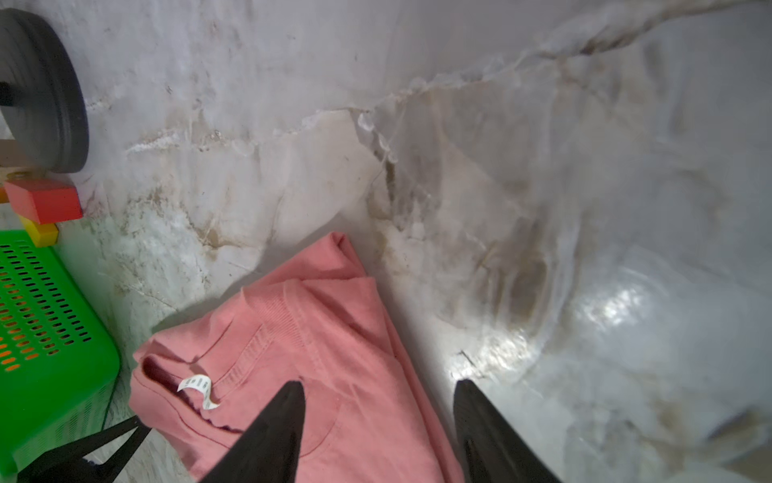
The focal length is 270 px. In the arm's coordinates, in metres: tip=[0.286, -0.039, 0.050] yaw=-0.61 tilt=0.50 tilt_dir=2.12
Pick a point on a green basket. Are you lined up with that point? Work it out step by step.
Green basket: at (60, 364)
Spot straight below the gripper: (418, 334)
Offset right in the image ~ -0.339 m
Offset up in the image ~ -0.105 m
Image right, in the arm's axes = (cos(yaw), sin(yaw)) = (cos(-0.61), sin(-0.61)) = (0.820, -0.573)
Image up, in the arm's axes = (-sin(yaw), cos(yaw)) = (0.573, 0.820)
Move = offset right * image right + offset up * image up = -0.339 * (0.820, -0.573) + (-0.105) * (0.573, 0.820) = (-0.338, 0.108) m
New position = tip + move = (0.286, -0.039) + (-0.338, 0.108) = (-0.052, 0.069) m
Distance to move = sqrt((-0.338)**2 + 0.108**2) = 0.355 m
Lined up (within 0.02 m)? 0.355 >= 0.02, so no
